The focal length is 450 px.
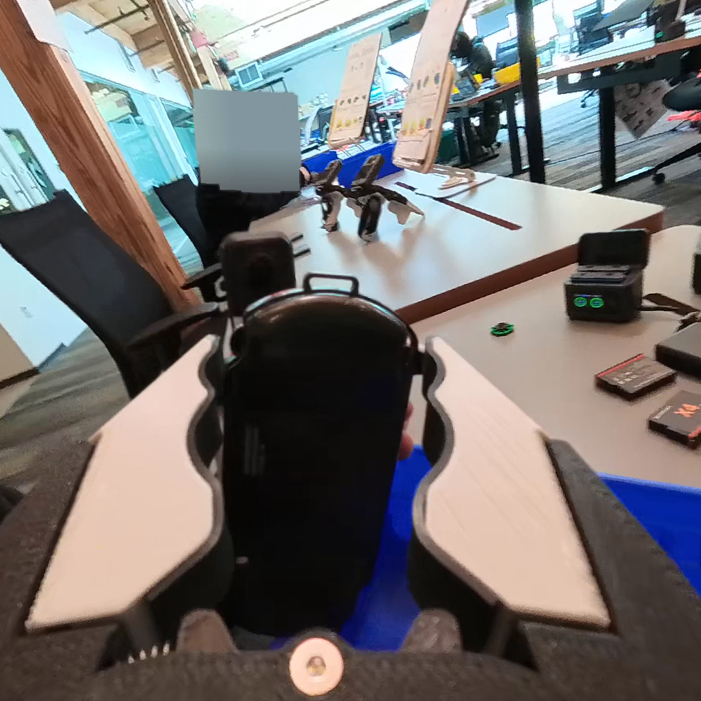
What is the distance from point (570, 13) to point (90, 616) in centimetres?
696.5

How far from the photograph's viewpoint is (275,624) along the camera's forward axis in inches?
7.07

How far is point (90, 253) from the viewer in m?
1.270

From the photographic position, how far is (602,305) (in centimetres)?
55.1

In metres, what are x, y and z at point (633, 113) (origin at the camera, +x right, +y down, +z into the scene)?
(1.771, -1.469, 3.069)

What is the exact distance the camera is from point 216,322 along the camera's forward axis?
151.3 centimetres

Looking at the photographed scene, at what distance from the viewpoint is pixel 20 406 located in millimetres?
3273

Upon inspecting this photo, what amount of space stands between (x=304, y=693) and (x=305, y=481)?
0.113 metres

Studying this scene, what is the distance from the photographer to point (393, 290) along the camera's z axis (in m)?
0.805

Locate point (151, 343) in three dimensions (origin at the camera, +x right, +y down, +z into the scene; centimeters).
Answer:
(-48.4, -0.9, 106.4)

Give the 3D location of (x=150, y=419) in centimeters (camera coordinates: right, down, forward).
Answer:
(-4.4, 1.6, 9.4)

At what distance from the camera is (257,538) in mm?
163

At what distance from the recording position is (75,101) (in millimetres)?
1508

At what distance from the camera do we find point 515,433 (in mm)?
95
